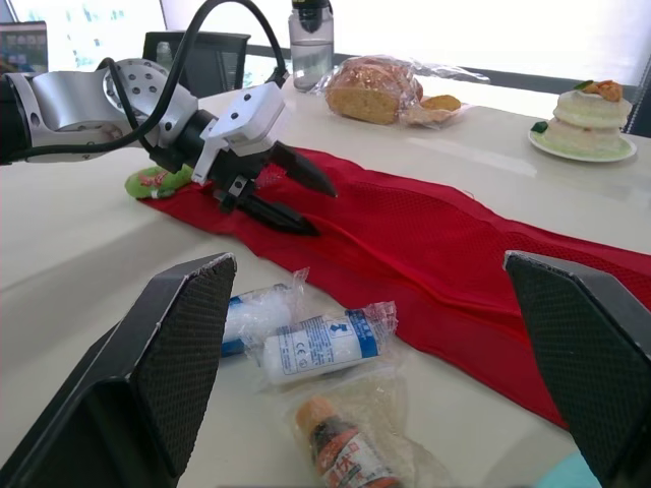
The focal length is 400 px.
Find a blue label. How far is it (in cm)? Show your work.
Pixel: (356, 315)
Edges: (355, 310), (372, 356)
Span in pixels = √((372 - 355)² + (356 - 310)²) = 49 px
Real span ≈ 3.1 cm
Depth = focal length × real span / span in pixels = 400 × 3.1 / 49 = 25.3 cm
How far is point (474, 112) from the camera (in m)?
0.640
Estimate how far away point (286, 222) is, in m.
0.359
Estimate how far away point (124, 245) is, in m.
0.364
